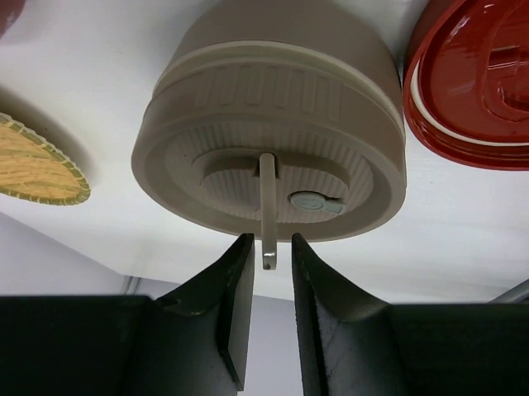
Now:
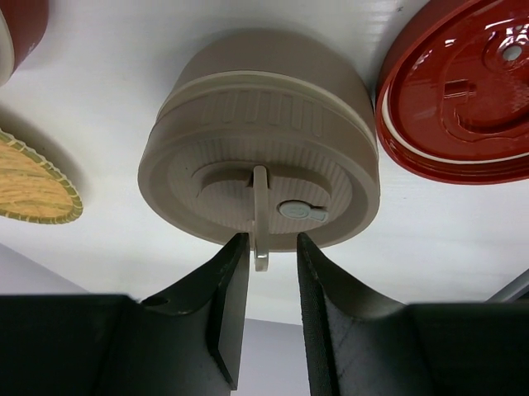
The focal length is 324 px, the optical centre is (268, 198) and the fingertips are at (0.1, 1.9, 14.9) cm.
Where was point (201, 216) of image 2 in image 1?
[205, 205]
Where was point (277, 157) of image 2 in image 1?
[286, 144]
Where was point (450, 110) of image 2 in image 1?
[493, 84]
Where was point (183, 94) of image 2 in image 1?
[178, 69]
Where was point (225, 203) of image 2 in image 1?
[229, 192]
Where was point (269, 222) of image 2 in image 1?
[279, 213]
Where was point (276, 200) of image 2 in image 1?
[286, 191]
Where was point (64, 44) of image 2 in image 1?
[50, 14]
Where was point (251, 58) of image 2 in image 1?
[256, 26]
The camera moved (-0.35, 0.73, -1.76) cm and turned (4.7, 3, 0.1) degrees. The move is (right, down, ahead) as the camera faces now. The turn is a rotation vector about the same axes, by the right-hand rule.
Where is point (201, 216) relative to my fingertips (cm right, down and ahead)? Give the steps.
Match in image 1: (205, 205)
Lens distortion: small
Without the rotation = (205, 205) rotated by (-4.7, -3, -0.1) degrees = (187, 232)
Shift in y = 232 − 216 = 16 px
Pixels from centre = 232 − 198 = 34 px
Depth = (focal length × move down − pixels from centre × move ahead) / shift = (324 × 0.73 − 34 × (-1.76)) / 16 = (236.52 − (-59.84)) / 16 = 296.36 / 16 = 18.5 cm
Right of the camera = (x − centre x) × depth / focal length = (201 − 268) × 18.5 / 324 = -3.8 cm
Down from the camera = (y − centre y) × depth / focal length = (216 − 198) × 18.5 / 324 = 1.0 cm
Offset = (right, down, depth) − fingertips = (-3.8, 1.0, 18.5) − (0.1, 1.9, 14.9) = (-3.9, -0.9, 3.6) cm
If I closed now, would that point be between the fingertips? no
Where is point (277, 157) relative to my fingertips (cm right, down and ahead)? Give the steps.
Match in image 1: (286, 144)
Lens distortion: small
Without the rotation = (286, 144) rotated by (-4.7, -3, -0.1) degrees = (269, 171)
Shift in y = 171 − 157 = 14 px
Pixels from centre = 171 − 198 = -27 px
Depth = (focal length × move down − pixels from centre × move ahead) / shift = (324 × 0.73 − (-27) × (-1.76)) / 14 = (236.52 − 47.52) / 14 = 189 / 14 = 13.5 cm
Right of the camera = (x − centre x) × depth / focal length = (277 − 268) × 13.5 / 324 = 0.4 cm
Down from the camera = (y − centre y) × depth / focal length = (157 − 198) × 13.5 / 324 = -1.7 cm
Offset = (right, down, depth) − fingertips = (0.4, -1.7, 13.5) − (0.1, 1.9, 14.9) = (0.3, -3.6, -1.4) cm
If I closed now, would that point be between the fingertips? no
